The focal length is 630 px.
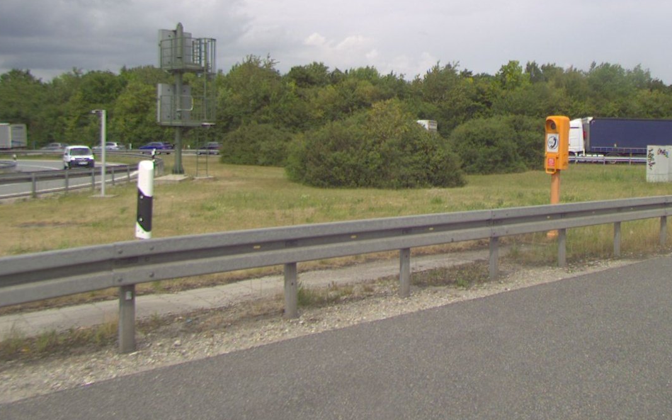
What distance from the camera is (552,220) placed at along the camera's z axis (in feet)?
24.5

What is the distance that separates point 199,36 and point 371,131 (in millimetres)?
8182

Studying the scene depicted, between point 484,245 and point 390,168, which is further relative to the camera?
point 390,168

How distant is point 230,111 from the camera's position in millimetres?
77992

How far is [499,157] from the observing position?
36758mm

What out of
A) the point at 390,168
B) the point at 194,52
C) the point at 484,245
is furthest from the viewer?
the point at 194,52

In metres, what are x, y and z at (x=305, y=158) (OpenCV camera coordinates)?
(-1.27, -2.14, 26.93)

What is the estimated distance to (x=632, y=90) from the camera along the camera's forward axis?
2503 inches

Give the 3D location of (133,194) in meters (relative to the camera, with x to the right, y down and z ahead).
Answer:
(-6.36, -0.53, 20.54)

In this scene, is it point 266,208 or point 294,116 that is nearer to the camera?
point 266,208

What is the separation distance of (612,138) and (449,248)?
4854 cm

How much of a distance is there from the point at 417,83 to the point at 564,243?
2474 inches

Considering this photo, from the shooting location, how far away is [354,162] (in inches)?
933

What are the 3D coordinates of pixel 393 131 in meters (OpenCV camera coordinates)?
(2.38, -3.06, 25.16)

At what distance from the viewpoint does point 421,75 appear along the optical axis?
6888 cm

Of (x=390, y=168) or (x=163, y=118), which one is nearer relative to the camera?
(x=390, y=168)

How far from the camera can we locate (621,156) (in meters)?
47.8

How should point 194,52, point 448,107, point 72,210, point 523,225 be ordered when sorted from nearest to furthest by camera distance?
1. point 523,225
2. point 72,210
3. point 194,52
4. point 448,107

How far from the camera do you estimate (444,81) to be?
2629 inches

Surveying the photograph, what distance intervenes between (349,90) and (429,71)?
9734mm

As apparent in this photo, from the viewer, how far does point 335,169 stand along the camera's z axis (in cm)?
2390

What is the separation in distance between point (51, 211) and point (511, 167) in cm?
2806

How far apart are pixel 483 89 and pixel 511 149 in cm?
2919
